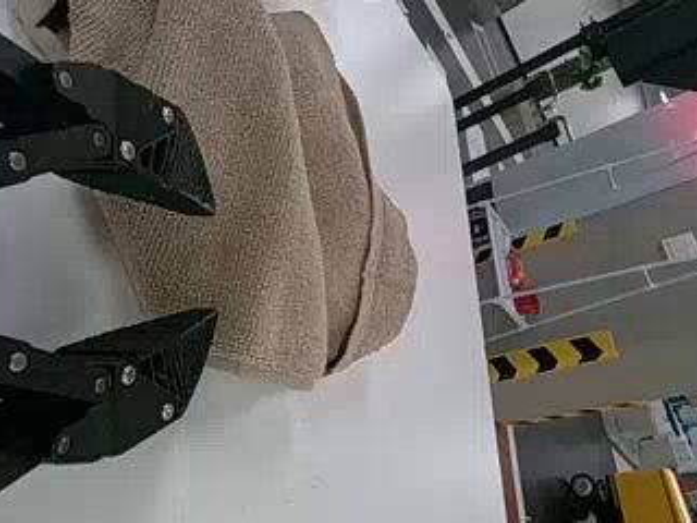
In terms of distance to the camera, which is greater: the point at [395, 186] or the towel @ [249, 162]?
The point at [395, 186] lies farther out.
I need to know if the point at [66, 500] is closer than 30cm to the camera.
yes
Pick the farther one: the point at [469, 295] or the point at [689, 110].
The point at [689, 110] lies farther out.
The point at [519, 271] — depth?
I'd say 207.5cm.
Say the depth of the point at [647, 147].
Close to 221.5cm.
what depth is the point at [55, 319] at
19.5cm or so.
